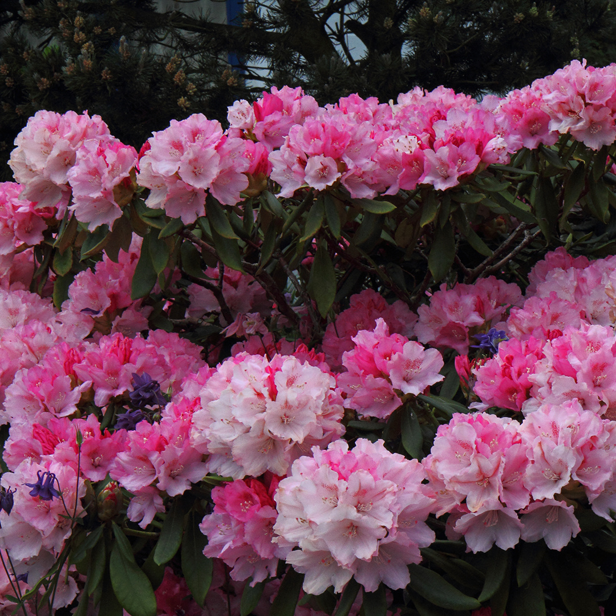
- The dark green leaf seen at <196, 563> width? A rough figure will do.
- 3 centimetres
